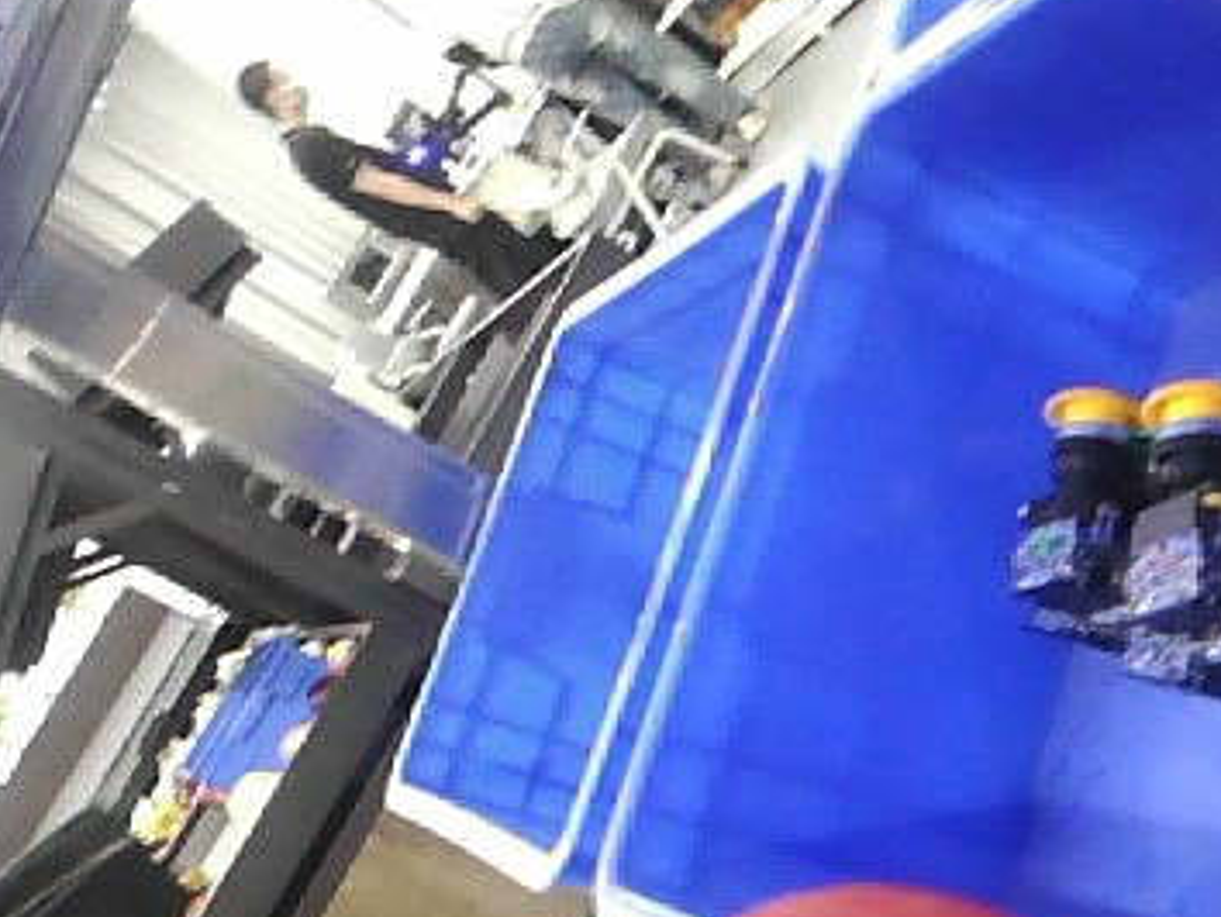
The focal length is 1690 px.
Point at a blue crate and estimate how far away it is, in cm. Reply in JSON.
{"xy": [570, 594], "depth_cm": 107.5}
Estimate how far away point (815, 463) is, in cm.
63.6
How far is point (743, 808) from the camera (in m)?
0.622
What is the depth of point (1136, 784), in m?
0.614
